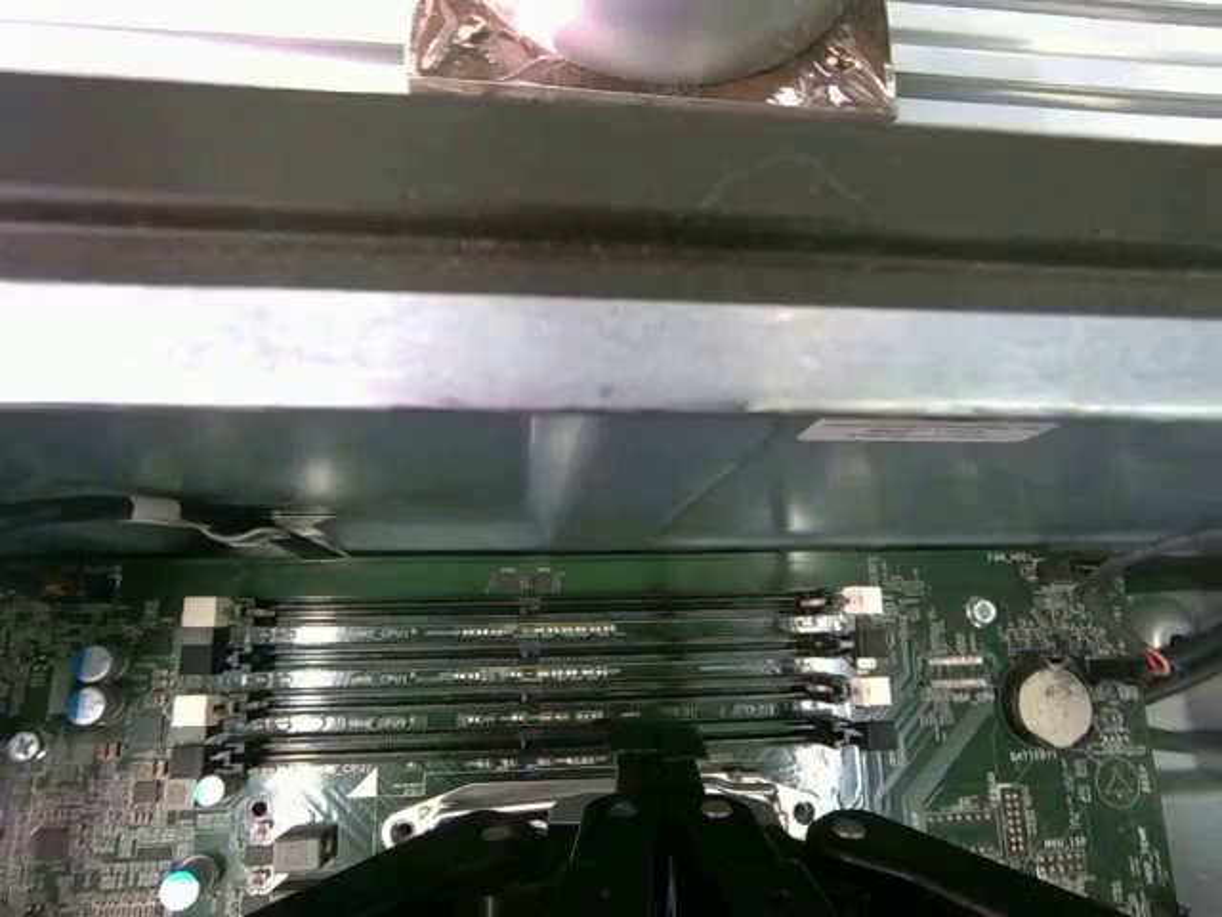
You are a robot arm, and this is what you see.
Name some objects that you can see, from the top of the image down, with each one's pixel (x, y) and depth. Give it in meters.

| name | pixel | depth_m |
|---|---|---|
| round silver object | [982, 612] | 0.199 |
| black cable | [1188, 652] | 0.213 |
| cylindrical capacitor | [92, 663] | 0.166 |
| black cable | [1211, 667] | 0.211 |
| round silver object | [1053, 703] | 0.191 |
| cylindrical capacitor | [86, 705] | 0.164 |
| green motherboard | [207, 738] | 0.159 |
| black memory slot | [592, 740] | 0.180 |
| black cable | [1194, 742] | 0.215 |
| cylindrical capacitor | [212, 789] | 0.164 |
| round silver object | [844, 828] | 0.114 |
| cylindrical capacitor | [193, 879] | 0.159 |

